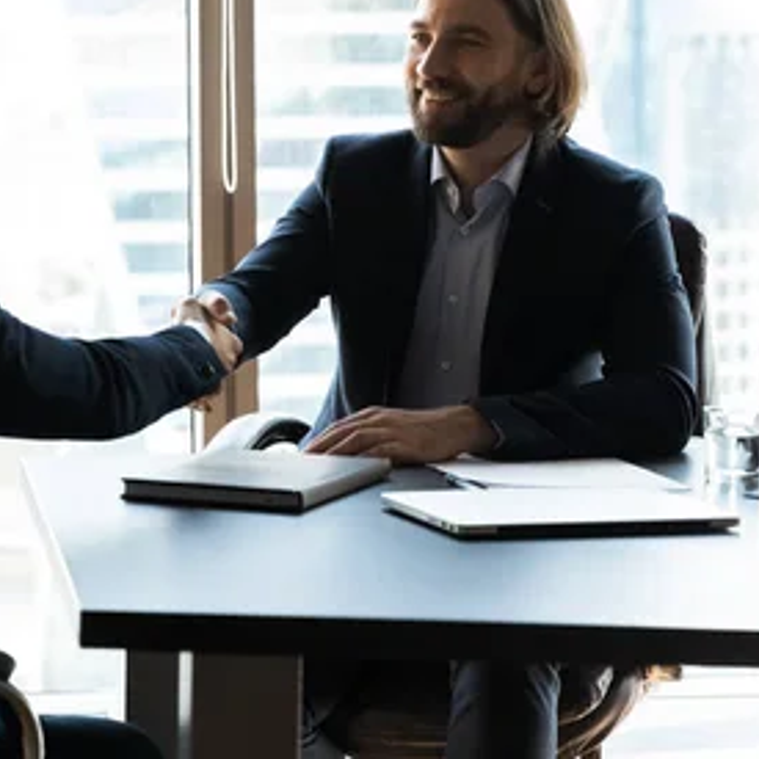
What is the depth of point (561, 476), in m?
2.166
